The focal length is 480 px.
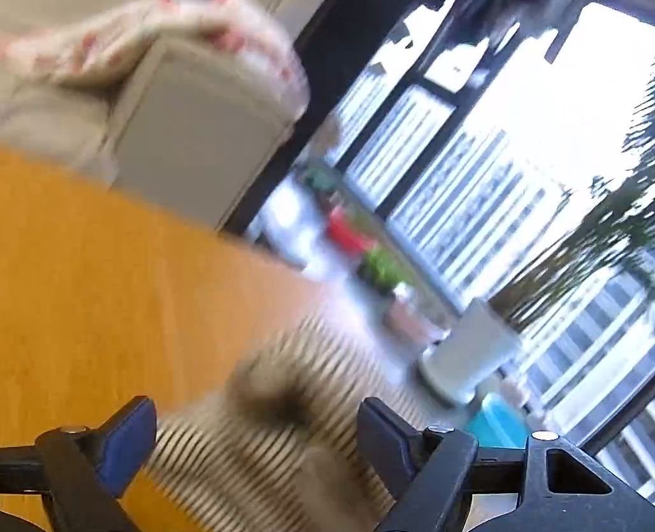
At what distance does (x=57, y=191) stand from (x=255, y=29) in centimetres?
58.8

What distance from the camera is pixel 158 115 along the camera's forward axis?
0.663m

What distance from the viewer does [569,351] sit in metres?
2.084

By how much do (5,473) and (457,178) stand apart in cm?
303.5

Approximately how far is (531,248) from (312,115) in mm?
1607

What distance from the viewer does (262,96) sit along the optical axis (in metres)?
0.716

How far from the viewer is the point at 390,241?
10.067 ft

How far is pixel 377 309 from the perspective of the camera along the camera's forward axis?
236.1 cm

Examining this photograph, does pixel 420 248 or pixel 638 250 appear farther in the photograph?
pixel 420 248

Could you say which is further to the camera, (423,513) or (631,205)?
(631,205)

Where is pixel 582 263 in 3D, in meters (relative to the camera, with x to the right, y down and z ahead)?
(1.082, -0.023, 1.809)

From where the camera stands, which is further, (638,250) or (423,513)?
(638,250)

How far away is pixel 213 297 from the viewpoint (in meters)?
0.396

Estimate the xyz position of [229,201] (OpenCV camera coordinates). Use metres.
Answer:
(-0.165, -0.112, 0.799)

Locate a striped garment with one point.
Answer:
(293, 431)

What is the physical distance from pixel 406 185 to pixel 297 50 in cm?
212.9

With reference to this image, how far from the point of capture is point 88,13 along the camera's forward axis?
0.977 m

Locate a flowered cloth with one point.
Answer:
(153, 36)

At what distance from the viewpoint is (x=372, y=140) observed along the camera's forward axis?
11.797ft
